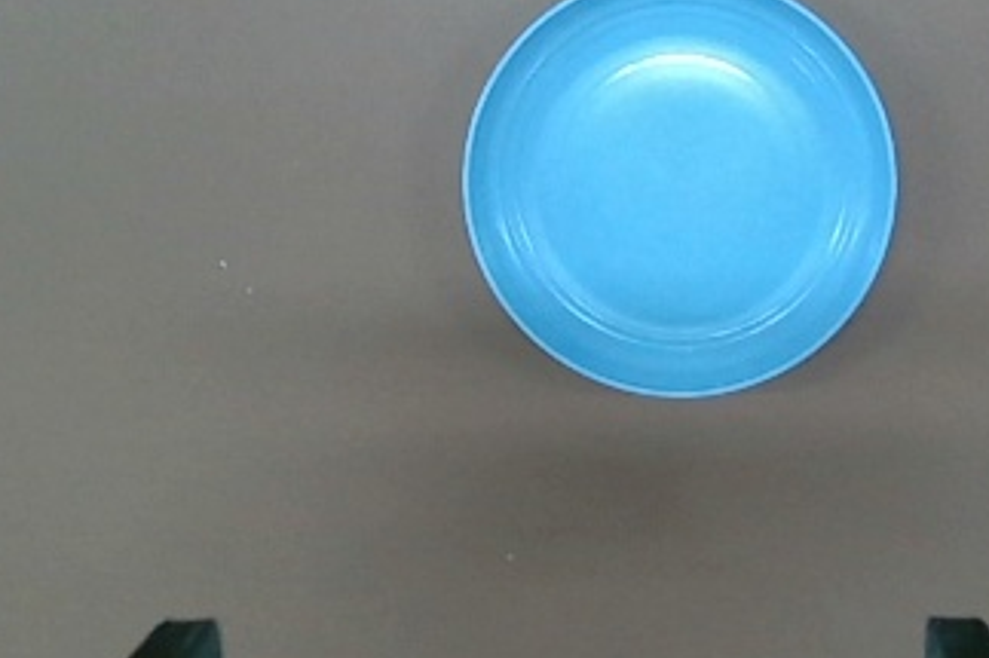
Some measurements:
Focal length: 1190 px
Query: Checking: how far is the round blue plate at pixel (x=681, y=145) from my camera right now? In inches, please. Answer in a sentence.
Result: The round blue plate at pixel (x=681, y=145) sits about 22.1 in away.
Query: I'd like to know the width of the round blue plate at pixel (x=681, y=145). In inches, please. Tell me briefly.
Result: Around 7.8 in across.
